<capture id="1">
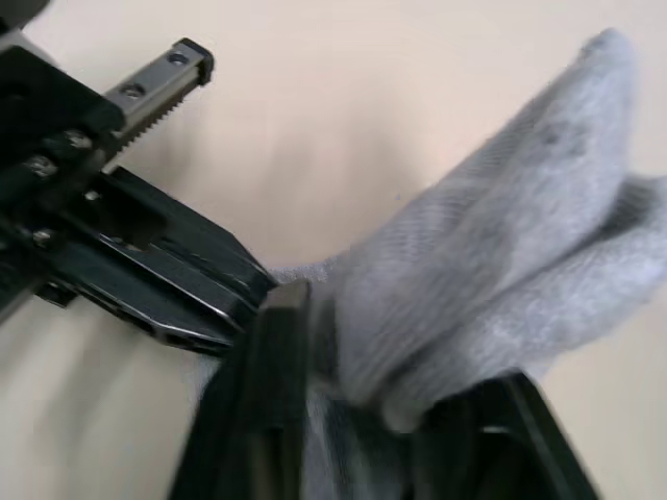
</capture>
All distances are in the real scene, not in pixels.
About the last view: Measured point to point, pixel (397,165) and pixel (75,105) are 10.4 centimetres apart.
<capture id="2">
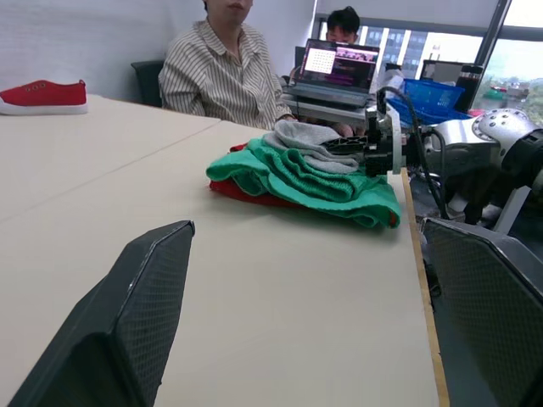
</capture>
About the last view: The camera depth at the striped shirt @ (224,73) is 99.7 centimetres.
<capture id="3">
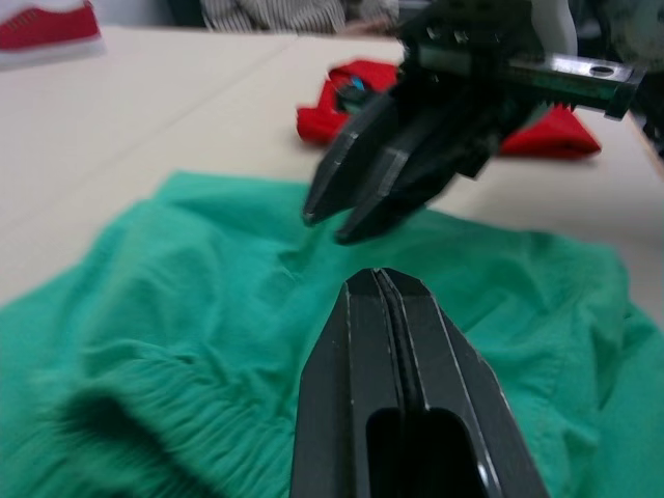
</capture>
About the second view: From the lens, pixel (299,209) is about 40.4 centimetres away.
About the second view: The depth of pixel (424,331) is 25.2 centimetres.
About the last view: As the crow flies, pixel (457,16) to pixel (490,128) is 4.1 centimetres.
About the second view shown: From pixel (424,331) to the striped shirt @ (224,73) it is 92.6 centimetres.
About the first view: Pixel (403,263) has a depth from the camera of 6.8 centimetres.
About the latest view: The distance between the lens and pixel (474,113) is 14.2 centimetres.
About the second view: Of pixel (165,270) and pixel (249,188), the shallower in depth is pixel (165,270).
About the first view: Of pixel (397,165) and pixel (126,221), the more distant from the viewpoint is pixel (397,165).
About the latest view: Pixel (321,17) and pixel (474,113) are 90.5 centimetres apart.
